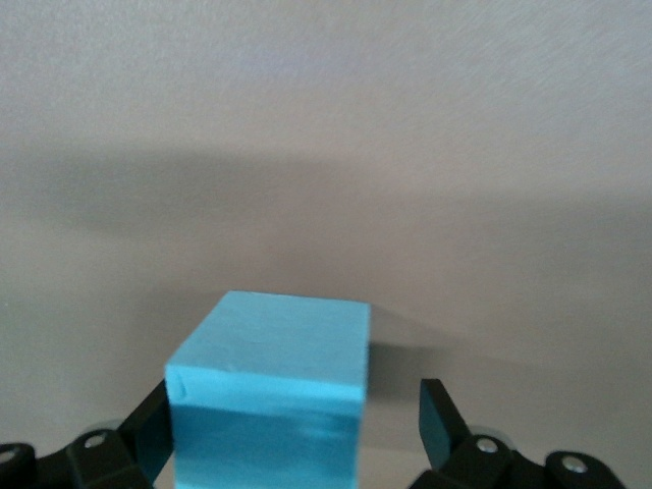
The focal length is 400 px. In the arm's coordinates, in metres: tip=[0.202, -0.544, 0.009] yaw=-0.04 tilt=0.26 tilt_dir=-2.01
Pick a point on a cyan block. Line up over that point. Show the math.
Cyan block: at (275, 347)
Going straight down, the gripper lands at: (304, 398)
Error right in the image ≈ -0.003 m
Error up in the image ≈ 0.041 m
Image right, in the arm's axes = (cos(yaw), sin(yaw)) = (cos(-0.04), sin(-0.04)) = (0.999, -0.040)
Image up, in the arm's axes = (-sin(yaw), cos(yaw)) = (0.040, 0.999)
Move = error right × image right + error up × image up = -0.003 × (0.999, -0.040) + 0.041 × (0.040, 0.999) = (-0.001, 0.041) m
Goal = tip + move = (0.202, -0.544) + (-0.001, 0.041) = (0.201, -0.503) m
Distance to move = √((-0.001)² + 0.041²) = 0.041 m
Lined up before the move (within 0.02 m)? 0.041 ≥ 0.02, so no
